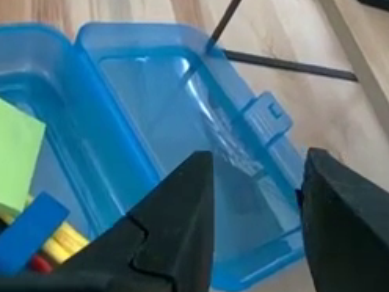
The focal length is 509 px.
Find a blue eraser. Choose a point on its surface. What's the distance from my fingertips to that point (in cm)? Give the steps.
Where the fingertips would meet: pixel (256, 171), depth ≈ 10.9 cm
Blue eraser: pixel (27, 233), depth ≈ 27.0 cm
Ahead = object depth - fingertip depth = 27.0 - 10.9 = 16.1 cm
Right of the fingertips ≈ -10.6 cm
Down from the fingertips ≈ 6.0 cm
Straight-line distance = sqrt(ahead^2 + right^2 + down^2) = sqrt(16.1^2 + (-10.6)^2 + 6.0^2) = 20.2 cm
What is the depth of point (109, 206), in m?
0.322
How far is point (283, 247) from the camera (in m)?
0.355
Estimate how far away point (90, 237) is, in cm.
30.4
